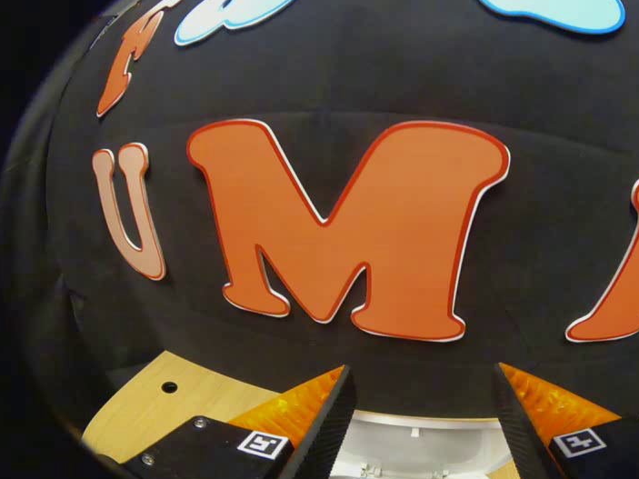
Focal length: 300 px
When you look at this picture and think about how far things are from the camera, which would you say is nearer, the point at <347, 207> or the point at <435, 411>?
point at <347, 207>
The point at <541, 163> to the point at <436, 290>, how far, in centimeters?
18.6
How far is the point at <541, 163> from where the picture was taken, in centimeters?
19.4
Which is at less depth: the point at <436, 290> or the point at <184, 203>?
point at <436, 290>
